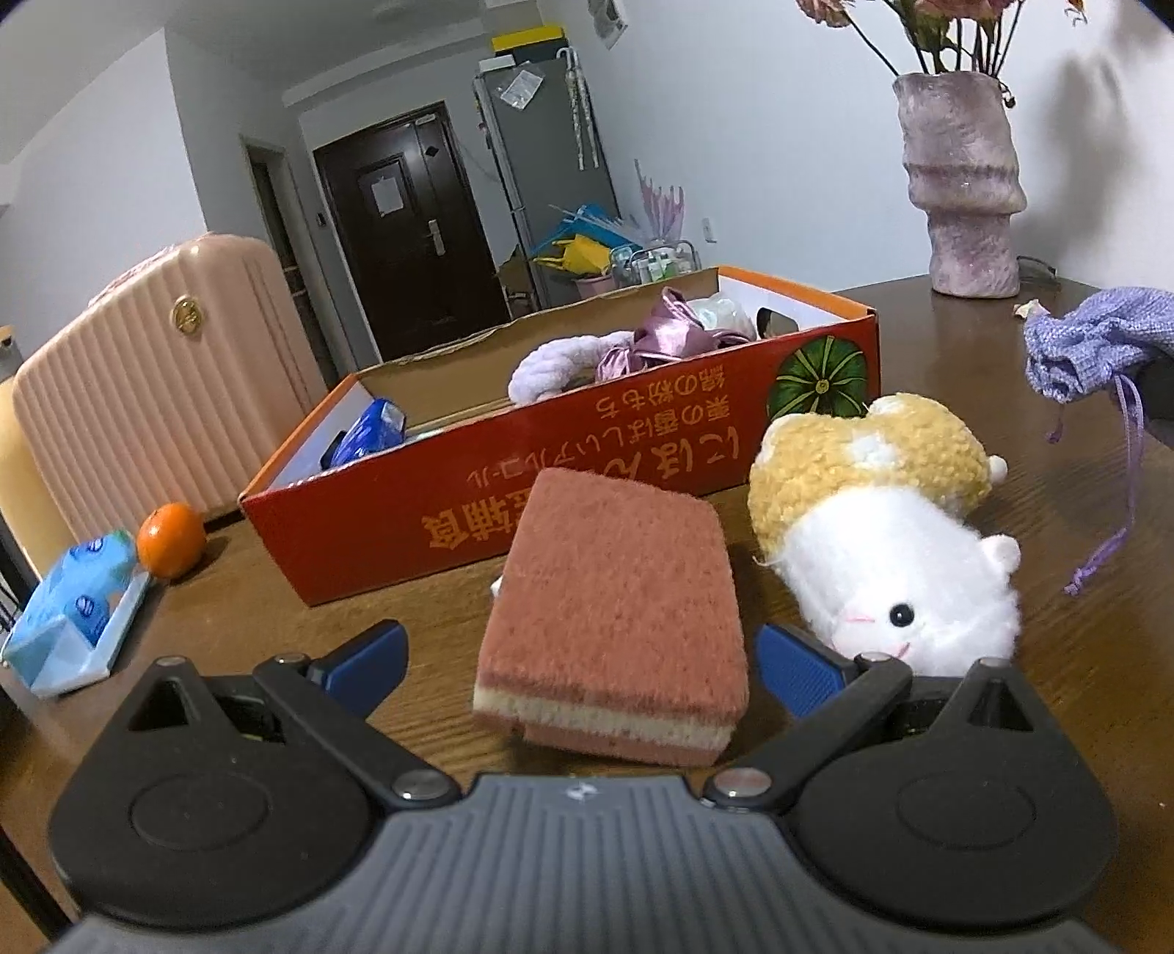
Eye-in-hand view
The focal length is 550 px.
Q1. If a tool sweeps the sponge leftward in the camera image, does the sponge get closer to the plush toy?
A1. no

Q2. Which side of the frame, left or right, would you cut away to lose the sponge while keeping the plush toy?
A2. left

